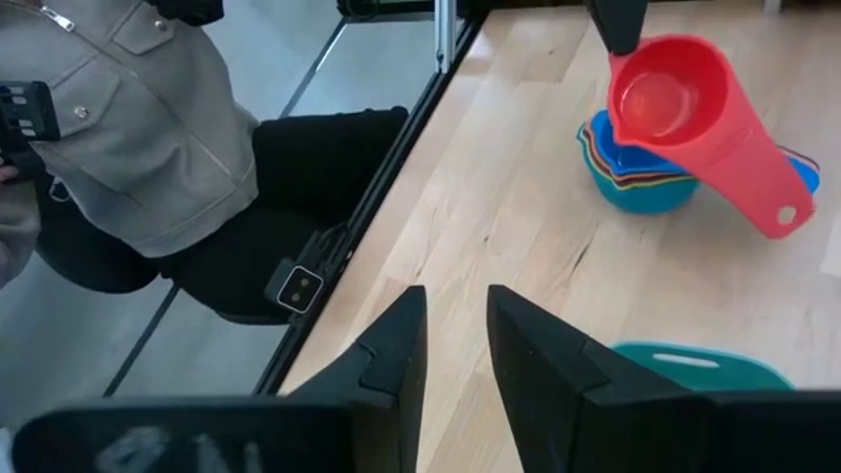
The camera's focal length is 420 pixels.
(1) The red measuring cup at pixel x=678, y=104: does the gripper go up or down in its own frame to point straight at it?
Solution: up
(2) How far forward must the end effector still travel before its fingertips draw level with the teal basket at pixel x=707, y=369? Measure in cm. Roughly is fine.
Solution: 11 cm
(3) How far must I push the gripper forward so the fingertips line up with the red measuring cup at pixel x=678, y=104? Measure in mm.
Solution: 142 mm
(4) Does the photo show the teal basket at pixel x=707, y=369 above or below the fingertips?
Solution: below
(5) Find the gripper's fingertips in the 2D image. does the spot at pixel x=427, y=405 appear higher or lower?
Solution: lower
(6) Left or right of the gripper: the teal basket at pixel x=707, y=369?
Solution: right
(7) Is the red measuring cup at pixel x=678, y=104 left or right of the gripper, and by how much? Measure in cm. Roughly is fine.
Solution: 13 cm to the right
